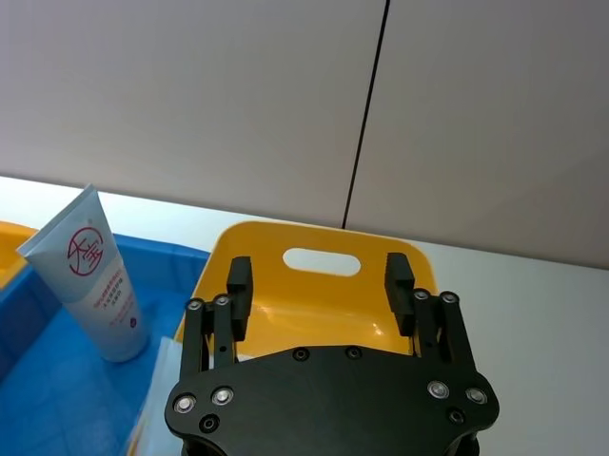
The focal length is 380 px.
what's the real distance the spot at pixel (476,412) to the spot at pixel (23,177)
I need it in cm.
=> My estimate is 69.3cm.
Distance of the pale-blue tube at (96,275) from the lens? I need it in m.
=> Around 0.290m.
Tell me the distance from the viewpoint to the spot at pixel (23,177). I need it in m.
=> Looks like 0.576m.
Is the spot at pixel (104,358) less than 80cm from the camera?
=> yes
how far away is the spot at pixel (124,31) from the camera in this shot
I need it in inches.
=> 16.1in.
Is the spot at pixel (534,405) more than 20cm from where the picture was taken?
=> yes
